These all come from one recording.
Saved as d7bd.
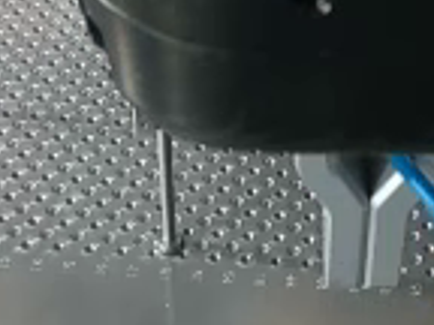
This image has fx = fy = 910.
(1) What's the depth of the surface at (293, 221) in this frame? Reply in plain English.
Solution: In camera coordinates, the surface at (293, 221) has a depth of 61.1 centimeters.
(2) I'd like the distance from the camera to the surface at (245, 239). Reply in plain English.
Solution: As far as I can tell, the surface at (245, 239) is 60.1 centimeters from the camera.
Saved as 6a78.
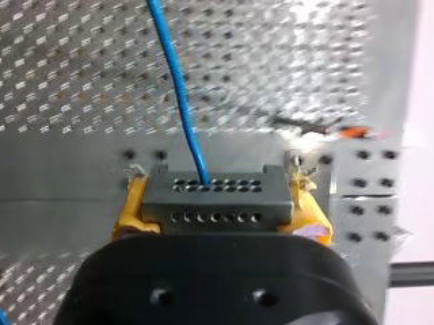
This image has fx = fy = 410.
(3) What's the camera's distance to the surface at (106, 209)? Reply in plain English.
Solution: Along the camera's viewing axis, the surface at (106, 209) is 42.9 centimeters out.
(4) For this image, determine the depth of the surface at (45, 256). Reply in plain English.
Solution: The camera's distance to the surface at (45, 256) comes out to 43.0 centimeters.
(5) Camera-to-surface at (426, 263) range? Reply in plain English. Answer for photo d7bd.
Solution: The surface at (426, 263) sits 58.4 centimeters from the camera.
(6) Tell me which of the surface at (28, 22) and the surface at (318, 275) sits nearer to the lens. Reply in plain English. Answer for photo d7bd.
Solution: When the surface at (28, 22) and the surface at (318, 275) are compared by distance to the camera, the closer is the surface at (318, 275).
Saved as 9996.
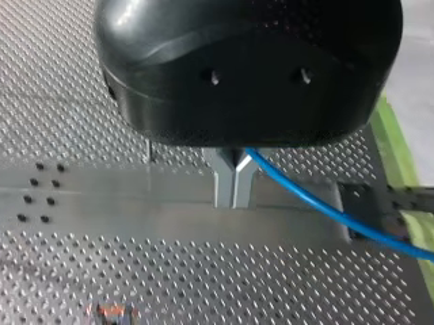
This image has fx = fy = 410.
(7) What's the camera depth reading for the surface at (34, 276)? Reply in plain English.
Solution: The z-distance from the camera to the surface at (34, 276) is 49.5 centimeters.
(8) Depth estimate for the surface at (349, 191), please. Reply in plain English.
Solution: The surface at (349, 191) lies at roughly 63.0 centimeters from the camera.
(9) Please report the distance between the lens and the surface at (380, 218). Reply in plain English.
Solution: The distance between the lens and the surface at (380, 218) is 60.8 centimeters.
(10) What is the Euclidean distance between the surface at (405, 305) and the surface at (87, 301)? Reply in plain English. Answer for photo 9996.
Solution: The actual distance between the surface at (405, 305) and the surface at (87, 301) is close to 39.6 centimeters.
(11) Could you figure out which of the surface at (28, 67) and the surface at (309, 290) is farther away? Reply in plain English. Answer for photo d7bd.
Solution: Of the surface at (28, 67) and the surface at (309, 290), the camera is farther from the surface at (28, 67).
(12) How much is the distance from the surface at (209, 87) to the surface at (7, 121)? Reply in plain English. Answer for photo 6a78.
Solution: The estimated distance from the surface at (7, 121) to the surface at (209, 87) is 20.4 centimeters.
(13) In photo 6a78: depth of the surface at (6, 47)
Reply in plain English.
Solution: The depth of the surface at (6, 47) is 40.1 centimeters.
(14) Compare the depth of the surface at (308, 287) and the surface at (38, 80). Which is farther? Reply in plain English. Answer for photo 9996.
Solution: Comparing the surface at (38, 80) and the surface at (308, 287), the more distant object is the surface at (38, 80).
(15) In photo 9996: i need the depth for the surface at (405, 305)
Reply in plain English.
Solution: The estimated depth of the surface at (405, 305) from the camera is 52.9 centimeters.
